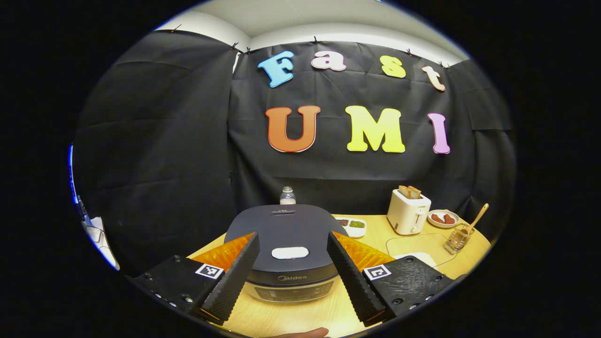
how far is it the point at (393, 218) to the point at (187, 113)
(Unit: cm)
116.7 cm
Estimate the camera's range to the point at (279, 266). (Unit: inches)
7.0 in
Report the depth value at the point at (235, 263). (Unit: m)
0.078 m
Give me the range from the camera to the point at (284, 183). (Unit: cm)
80.8 cm
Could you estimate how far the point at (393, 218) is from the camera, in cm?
51.7 cm
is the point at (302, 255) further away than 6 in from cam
Yes
